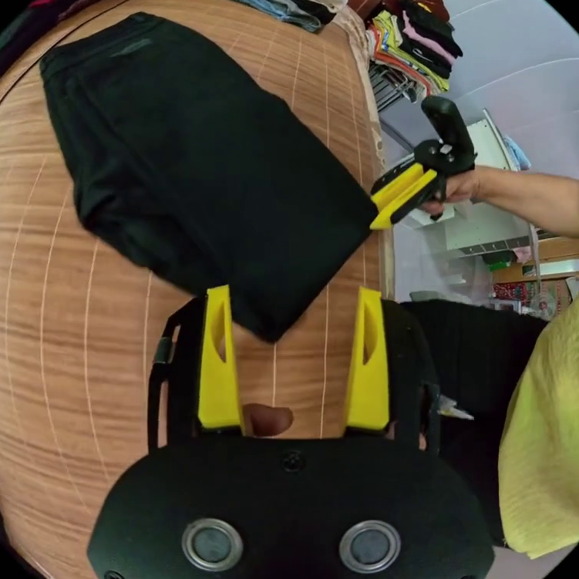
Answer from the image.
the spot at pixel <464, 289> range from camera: 195 cm
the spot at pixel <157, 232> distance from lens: 17 cm
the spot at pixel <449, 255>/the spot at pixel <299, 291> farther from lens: The spot at pixel <449, 255>
